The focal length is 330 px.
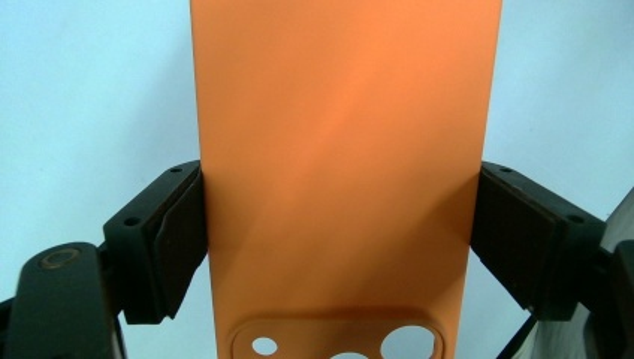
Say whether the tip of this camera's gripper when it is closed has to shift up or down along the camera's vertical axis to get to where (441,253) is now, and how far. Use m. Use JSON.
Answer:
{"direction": "down", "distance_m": 0.018}

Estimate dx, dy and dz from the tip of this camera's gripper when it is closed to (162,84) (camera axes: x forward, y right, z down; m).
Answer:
(0.095, -0.109, -0.063)

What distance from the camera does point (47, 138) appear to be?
0.687 feet

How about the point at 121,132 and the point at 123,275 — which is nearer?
the point at 123,275

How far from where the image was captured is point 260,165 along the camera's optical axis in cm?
8.1

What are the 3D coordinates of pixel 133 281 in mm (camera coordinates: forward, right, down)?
(65, -37, 20)

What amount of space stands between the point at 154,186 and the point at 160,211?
13 mm

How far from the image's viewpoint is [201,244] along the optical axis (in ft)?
0.274

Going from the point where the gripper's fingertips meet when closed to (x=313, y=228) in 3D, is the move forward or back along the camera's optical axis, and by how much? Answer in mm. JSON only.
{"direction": "back", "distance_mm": 27}

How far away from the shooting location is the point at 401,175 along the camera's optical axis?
0.082 metres

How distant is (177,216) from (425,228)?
6.1cm

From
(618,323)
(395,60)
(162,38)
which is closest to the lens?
(618,323)

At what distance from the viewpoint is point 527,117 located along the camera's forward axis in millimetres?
211

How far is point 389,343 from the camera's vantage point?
0.754ft

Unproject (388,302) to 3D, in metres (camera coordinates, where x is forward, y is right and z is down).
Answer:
(0.091, 0.020, 0.034)

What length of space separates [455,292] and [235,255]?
0.062 meters

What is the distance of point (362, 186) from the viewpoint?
3.23 inches

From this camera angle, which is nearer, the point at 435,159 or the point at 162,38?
the point at 435,159

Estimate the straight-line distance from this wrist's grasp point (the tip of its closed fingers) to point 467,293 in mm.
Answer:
168

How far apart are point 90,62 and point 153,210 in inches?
7.64

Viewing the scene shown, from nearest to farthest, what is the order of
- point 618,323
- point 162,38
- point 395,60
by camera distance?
point 618,323
point 395,60
point 162,38

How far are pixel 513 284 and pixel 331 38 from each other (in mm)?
69

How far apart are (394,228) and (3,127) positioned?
0.847 ft

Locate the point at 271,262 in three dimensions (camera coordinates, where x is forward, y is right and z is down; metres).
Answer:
(0.087, -0.012, 0.022)

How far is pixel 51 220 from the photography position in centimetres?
21.6

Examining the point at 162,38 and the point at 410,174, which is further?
the point at 162,38

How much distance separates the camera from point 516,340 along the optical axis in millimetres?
231
